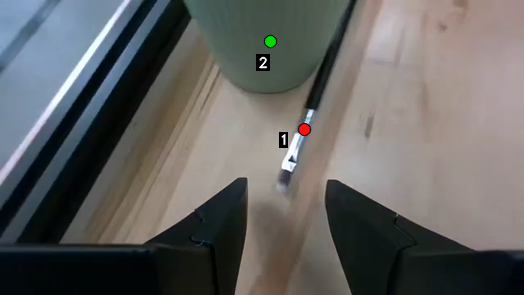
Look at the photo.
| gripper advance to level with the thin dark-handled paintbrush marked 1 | 2.0 cm |
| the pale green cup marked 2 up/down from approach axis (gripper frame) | 5.9 cm up |
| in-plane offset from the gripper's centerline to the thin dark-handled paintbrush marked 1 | 0.9 cm right, 2.3 cm up |
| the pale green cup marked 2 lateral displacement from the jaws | 0.8 cm left |
